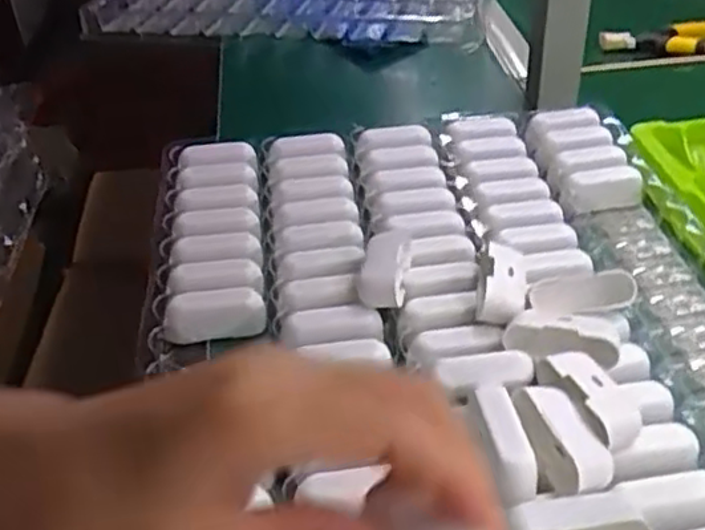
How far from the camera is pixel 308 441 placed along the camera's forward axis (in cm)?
21.7

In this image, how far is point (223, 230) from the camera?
0.581 m

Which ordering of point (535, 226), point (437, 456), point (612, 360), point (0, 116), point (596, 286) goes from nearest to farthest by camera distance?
point (437, 456)
point (612, 360)
point (596, 286)
point (535, 226)
point (0, 116)

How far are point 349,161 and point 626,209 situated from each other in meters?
0.219

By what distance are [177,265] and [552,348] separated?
0.850 ft

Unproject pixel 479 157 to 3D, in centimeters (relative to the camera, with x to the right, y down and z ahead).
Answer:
(10.3, -8.7, 64.5)

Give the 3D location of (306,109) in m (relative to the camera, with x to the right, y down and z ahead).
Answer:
(-0.054, -0.182, 0.941)

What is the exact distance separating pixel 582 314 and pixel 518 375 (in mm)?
71

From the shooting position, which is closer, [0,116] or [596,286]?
[596,286]

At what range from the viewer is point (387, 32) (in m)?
0.855

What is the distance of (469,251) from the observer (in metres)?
0.553

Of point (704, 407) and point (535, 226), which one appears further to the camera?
point (535, 226)

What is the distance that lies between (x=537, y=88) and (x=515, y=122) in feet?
0.290

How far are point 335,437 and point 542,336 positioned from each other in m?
0.264

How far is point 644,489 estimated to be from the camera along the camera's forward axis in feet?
1.306

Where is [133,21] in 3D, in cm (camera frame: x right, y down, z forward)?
(-25.3, -28.1, 93.1)

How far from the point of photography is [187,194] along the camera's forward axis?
2.025 feet

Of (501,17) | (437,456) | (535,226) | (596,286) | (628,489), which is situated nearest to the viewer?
(437,456)

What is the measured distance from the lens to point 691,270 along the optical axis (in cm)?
55.6

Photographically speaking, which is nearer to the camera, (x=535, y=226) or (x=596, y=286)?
(x=596, y=286)

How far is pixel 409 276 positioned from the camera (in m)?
0.531

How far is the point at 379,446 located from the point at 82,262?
1030 millimetres

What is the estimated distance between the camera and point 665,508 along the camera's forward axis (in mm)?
390
